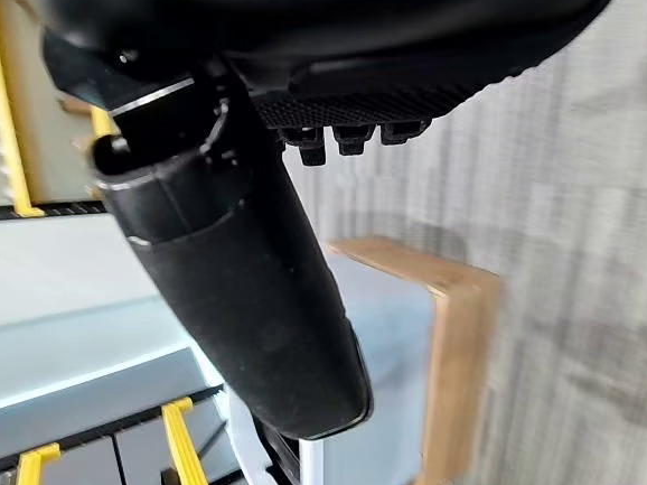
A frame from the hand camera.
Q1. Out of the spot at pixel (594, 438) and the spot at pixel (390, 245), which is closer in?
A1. the spot at pixel (594, 438)

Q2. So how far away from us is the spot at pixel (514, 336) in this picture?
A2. 71.3 cm

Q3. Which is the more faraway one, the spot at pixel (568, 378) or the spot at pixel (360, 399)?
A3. the spot at pixel (568, 378)

